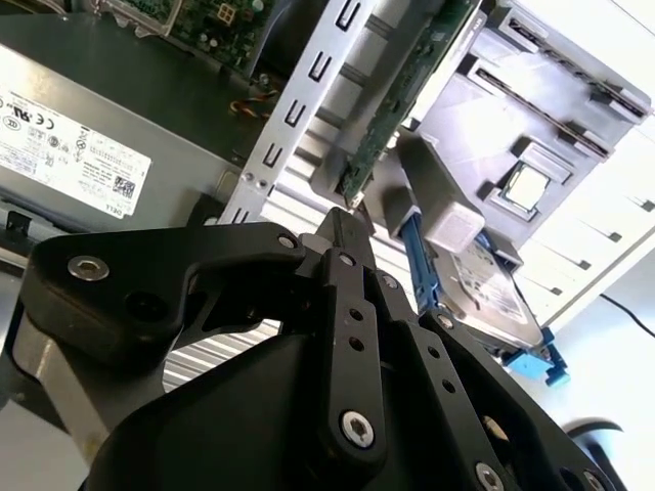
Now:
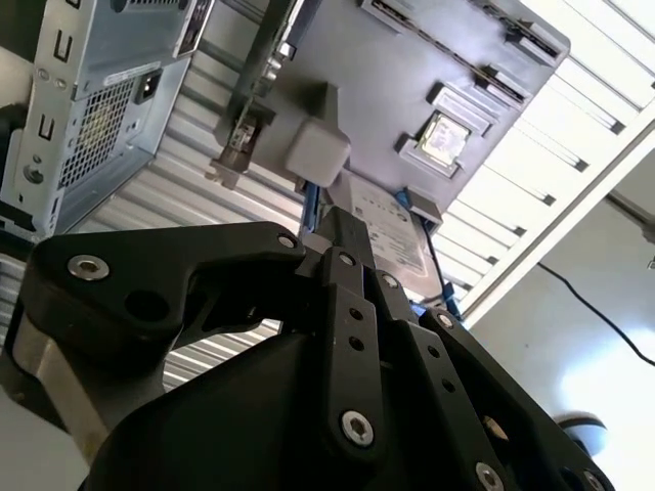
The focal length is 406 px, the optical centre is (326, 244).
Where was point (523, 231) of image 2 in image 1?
[588, 265]
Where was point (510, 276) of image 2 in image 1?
[572, 306]
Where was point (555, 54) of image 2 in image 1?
[641, 114]
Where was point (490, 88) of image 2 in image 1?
[577, 144]
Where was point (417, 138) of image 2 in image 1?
[500, 186]
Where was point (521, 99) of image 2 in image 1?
[605, 154]
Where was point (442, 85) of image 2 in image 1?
[529, 140]
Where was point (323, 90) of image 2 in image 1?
[419, 144]
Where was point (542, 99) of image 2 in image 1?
[618, 149]
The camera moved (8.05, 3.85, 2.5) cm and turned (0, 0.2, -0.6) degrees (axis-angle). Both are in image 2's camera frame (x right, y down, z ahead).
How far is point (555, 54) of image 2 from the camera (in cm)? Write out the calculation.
Match in image 1: (641, 114)
Lens distortion: small
Corrected for the turn = (641, 114) rotated by (0, -0.2, 0.6) degrees = (640, 118)
Disparity in x = 640 - 555 = 85 px
Pixels from centre = 640 - 326 = 314 px
Depth = (focal length * move right - pixels from centre * move ahead) / disparity = (406 * 8.05 - 314 * 2.5) / 85 = (3268.3 - 785) / 85 = 2483.3 / 85 = 29.2 cm
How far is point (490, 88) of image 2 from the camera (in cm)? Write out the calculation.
Match in image 1: (577, 144)
Lens distortion: small
Corrected for the turn = (577, 144) rotated by (0, -0.2, 0.6) degrees = (576, 147)
Disparity in x = 576 - 490 = 86 px
Pixels from centre = 576 - 326 = 250 px
Depth = (focal length * move right - pixels from centre * move ahead) / disparity = (406 * 8.05 - 250 * 2.5) / 86 = (3268.3 - 625) / 86 = 2643.3 / 86 = 30.7 cm
